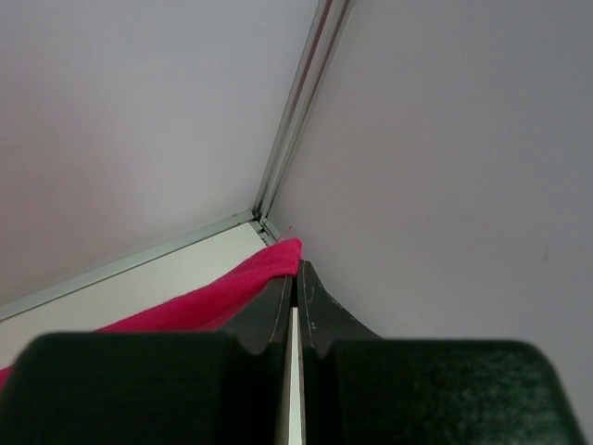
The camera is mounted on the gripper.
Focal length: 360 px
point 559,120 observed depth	33.4cm
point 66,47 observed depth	31.6cm
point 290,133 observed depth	60.1cm
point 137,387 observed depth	3.1cm
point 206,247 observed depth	64.9cm
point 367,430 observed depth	2.8cm
